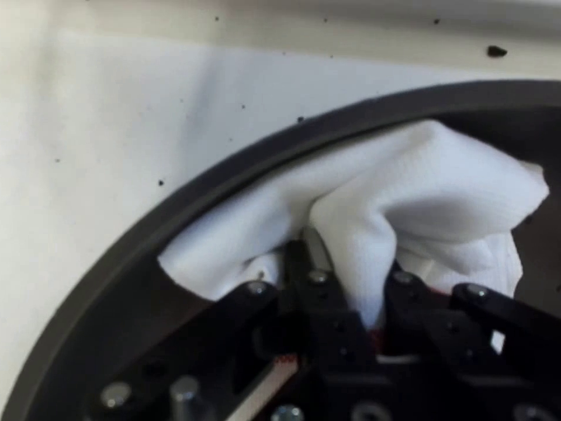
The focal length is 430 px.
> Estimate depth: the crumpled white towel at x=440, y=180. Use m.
Maybe 0.134 metres.
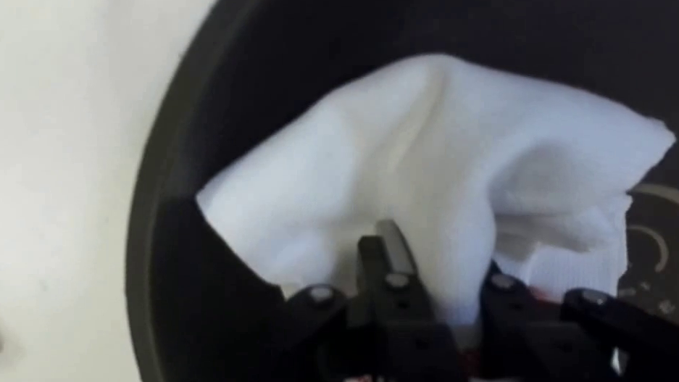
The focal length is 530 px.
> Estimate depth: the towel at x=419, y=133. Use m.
Maybe 0.145 metres.
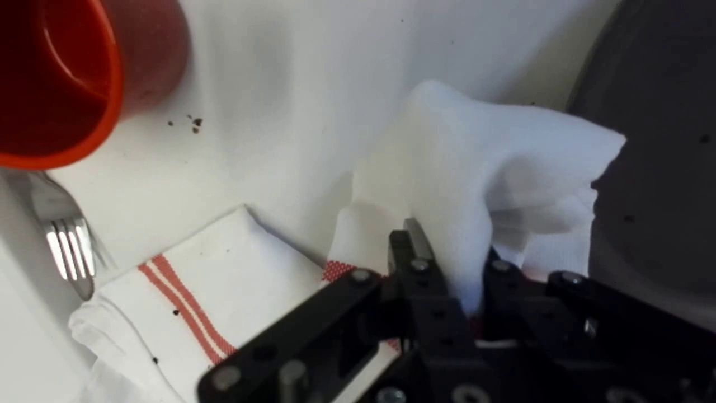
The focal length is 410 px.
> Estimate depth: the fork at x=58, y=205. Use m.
Maybe 0.261 metres.
